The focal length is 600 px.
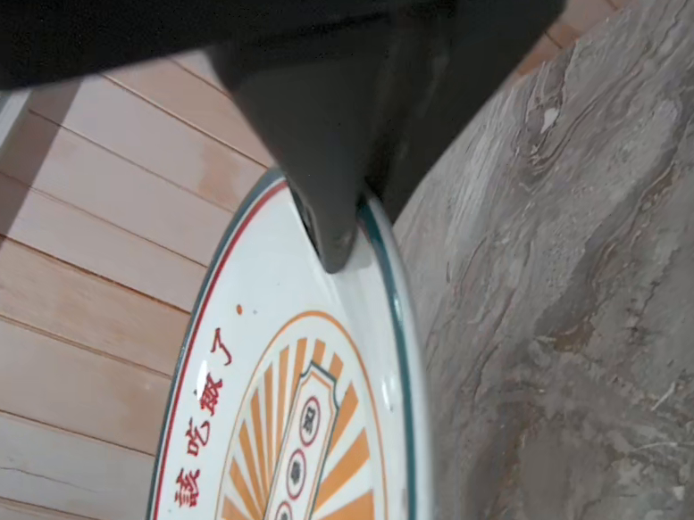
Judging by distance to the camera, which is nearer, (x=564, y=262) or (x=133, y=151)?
(x=564, y=262)

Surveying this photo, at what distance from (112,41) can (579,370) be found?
33.1 cm

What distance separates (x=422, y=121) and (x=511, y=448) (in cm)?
31.5

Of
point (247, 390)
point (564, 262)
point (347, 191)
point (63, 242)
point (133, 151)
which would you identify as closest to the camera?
point (347, 191)

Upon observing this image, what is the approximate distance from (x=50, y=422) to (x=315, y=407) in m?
0.531

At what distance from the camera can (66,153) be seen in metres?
0.650

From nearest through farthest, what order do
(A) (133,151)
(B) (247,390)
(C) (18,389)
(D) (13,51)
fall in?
(D) (13,51), (B) (247,390), (C) (18,389), (A) (133,151)

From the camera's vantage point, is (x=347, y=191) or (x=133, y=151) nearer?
(x=347, y=191)

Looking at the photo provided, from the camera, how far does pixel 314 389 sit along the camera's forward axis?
0.148 meters

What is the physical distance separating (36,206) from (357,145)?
61.4cm

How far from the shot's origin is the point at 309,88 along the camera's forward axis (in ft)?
0.252

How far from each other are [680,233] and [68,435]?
551mm

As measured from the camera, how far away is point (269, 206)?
0.183 m

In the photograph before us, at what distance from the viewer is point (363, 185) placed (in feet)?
0.345

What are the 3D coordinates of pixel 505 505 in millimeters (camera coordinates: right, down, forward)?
(97, 140, 346)

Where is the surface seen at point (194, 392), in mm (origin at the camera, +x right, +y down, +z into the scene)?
(-53, 45, 221)

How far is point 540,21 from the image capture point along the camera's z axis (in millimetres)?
79

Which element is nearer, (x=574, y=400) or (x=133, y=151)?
(x=574, y=400)

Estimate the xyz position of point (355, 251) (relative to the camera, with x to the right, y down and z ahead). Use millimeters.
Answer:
(2, -1, 124)

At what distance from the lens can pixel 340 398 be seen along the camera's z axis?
0.439ft

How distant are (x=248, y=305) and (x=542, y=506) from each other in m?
0.220

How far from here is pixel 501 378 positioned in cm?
39.8

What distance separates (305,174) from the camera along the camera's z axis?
0.313 feet
